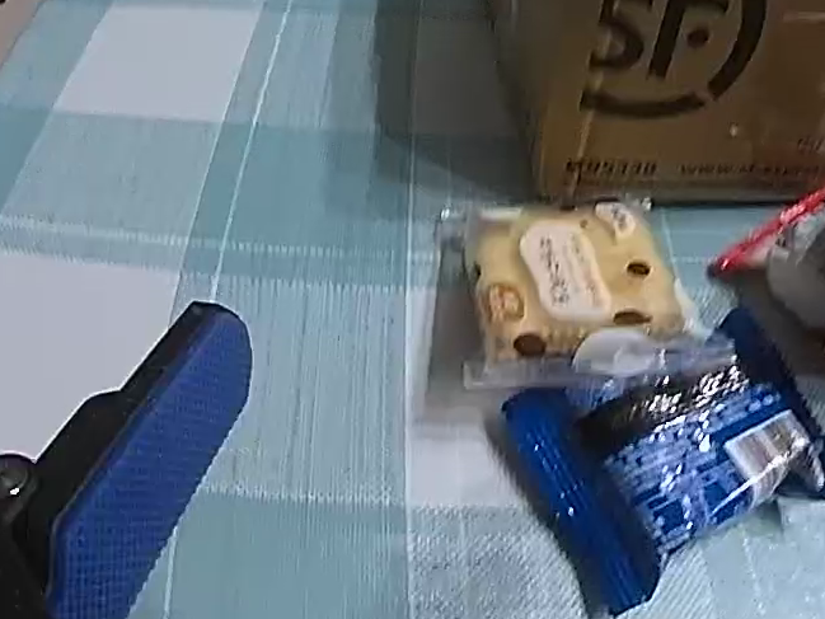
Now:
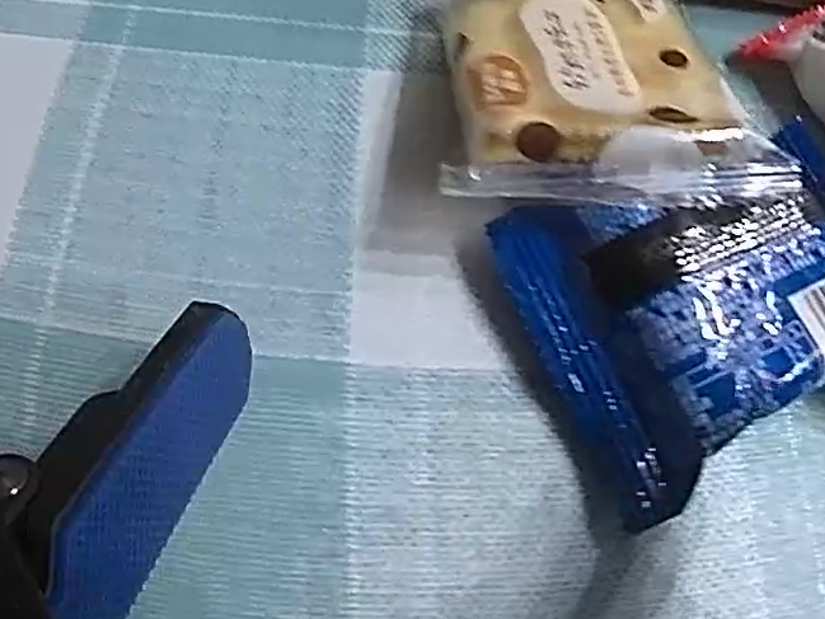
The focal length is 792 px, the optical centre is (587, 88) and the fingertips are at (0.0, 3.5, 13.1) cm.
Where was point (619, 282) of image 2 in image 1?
[598, 440]
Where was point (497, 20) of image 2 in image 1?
[502, 252]
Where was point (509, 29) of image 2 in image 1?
[511, 258]
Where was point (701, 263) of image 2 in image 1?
[656, 423]
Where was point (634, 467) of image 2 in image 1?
[613, 569]
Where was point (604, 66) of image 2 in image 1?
[583, 282]
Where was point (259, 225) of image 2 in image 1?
[334, 410]
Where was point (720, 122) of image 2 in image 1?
[670, 319]
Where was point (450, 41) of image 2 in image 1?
[470, 266]
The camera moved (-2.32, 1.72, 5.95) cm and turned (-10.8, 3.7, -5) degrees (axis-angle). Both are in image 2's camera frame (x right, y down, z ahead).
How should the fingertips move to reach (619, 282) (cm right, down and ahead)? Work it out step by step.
Match in image 1: (598, 440)
Lens distortion: large, but it has little effect on this depth
Corrected for the turn = (598, 440) rotated by (10.8, -3.7, 5) degrees = (525, 271)
Parallax in x = 525 - 619 = -94 px
Pixels from centre = 525 - 587 = -62 px
Depth = (focal length * move right - pixels from centre * move ahead) / parallax = (792 * (-2.32) - (-62) * 5.95) / (-94) = (-1837.44 - (-368.9)) / (-94) = -1468.54 / (-94) = 15.6 cm
Right of the camera = (x - centre x) * depth / focal length = (619 - 587) * 15.6 / 792 = 0.6 cm
Down from the camera = (y - centre y) * depth / focal length = (282 - 88) * 15.6 / 792 = 3.8 cm
From the fingertips = (right, down, depth) - fingertips = (0.6, 3.8, 15.6) - (0.0, 3.5, 13.1) = (0.6, 0.3, 2.5) cm
Would closing now pinch that exact spot? no
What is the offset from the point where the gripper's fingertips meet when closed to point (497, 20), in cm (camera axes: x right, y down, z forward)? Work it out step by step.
Match in image 1: (502, 252)
Lens distortion: small
Corrected for the turn = (502, 252) rotated by (10.8, -3.7, 5) degrees = (445, 91)
Parallax in y = 91 - 20 = 71 px
Pixels from centre = 91 - 88 = 3 px
Depth = (focal length * move down - pixels from centre * move ahead) / parallax = (792 * 1.72 - 3 * 5.95) / 71 = (1362.24 - 17.85) / 71 = 1344.39 / 71 = 18.9 cm
Right of the camera = (x - centre x) * depth / focal length = (497 - 587) * 18.9 / 792 = -2.1 cm
Down from the camera = (y - centre y) * depth / focal length = (20 - 88) * 18.9 / 792 = -1.6 cm
From the fingertips = (right, down, depth) - fingertips = (-2.1, -1.6, 18.9) - (0.0, 3.5, 13.1) = (-2.1, -5.1, 5.8) cm
Would closing now pinch that exact spot? no
